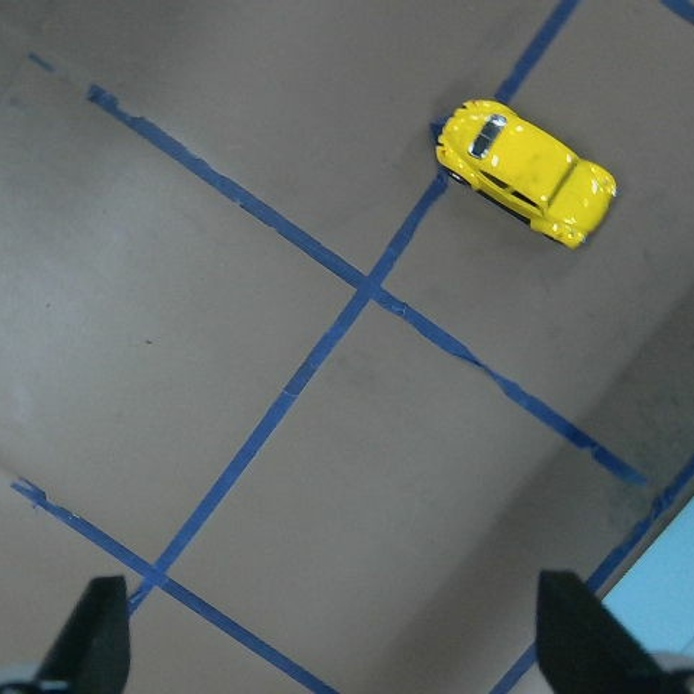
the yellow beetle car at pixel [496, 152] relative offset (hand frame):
right by 4.3 inches; up by 5.8 inches; forward by 9.0 inches
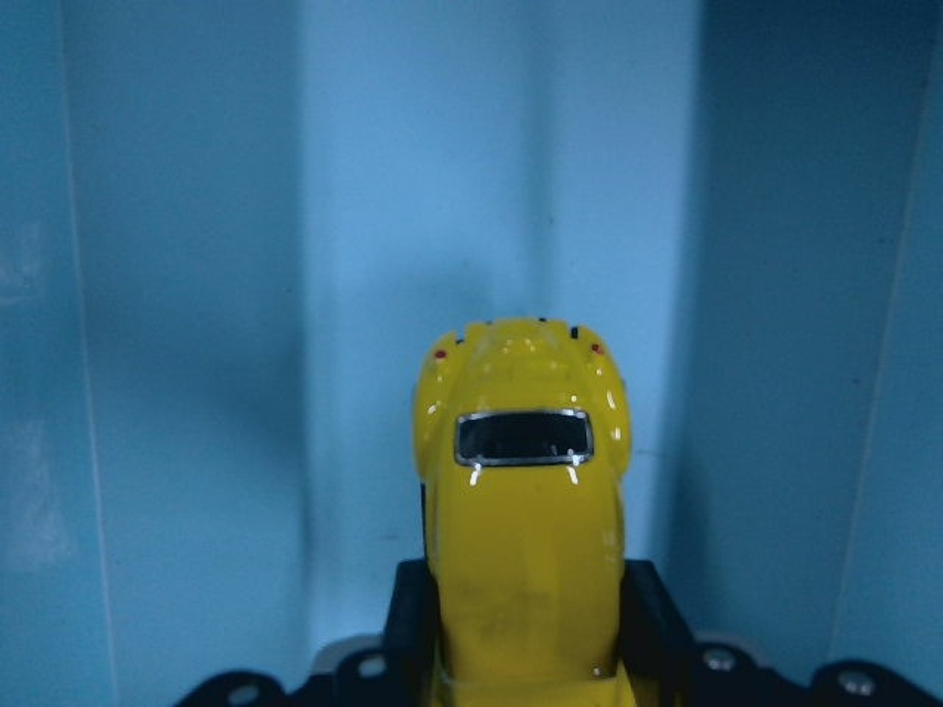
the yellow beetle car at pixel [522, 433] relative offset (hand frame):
left by 0.1 inches; up by 1.8 inches; back by 1.0 inches
